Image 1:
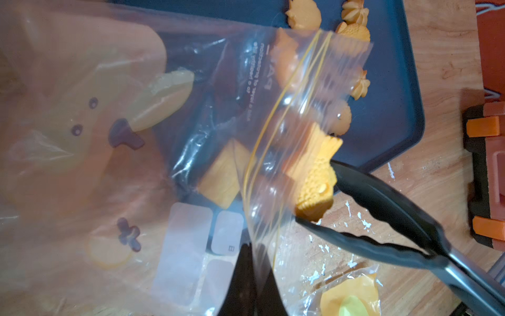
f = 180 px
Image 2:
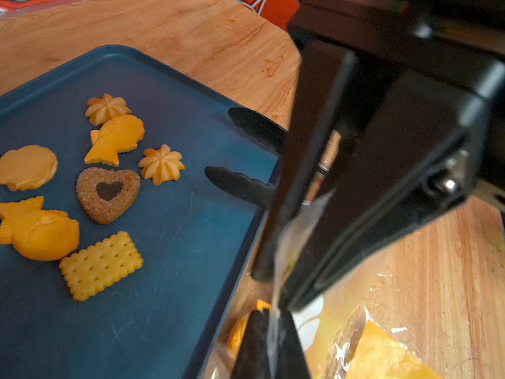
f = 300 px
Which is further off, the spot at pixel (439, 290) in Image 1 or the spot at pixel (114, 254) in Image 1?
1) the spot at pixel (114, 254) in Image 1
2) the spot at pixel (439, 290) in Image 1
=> 2
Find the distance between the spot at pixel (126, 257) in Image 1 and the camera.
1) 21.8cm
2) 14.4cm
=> 2
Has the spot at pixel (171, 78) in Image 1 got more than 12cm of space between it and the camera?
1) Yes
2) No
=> 1
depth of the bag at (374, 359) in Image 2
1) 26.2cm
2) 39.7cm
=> 1
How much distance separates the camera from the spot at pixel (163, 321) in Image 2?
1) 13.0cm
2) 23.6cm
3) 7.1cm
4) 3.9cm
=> 2
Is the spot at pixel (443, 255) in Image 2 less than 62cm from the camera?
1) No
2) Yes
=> 2
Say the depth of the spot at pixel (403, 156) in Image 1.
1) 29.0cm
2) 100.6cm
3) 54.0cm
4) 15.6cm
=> 1
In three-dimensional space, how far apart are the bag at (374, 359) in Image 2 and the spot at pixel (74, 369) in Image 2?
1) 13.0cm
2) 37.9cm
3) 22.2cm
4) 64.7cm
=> 3
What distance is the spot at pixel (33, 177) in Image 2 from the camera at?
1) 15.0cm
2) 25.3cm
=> 2
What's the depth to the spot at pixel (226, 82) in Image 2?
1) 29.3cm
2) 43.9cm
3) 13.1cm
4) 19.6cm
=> 2
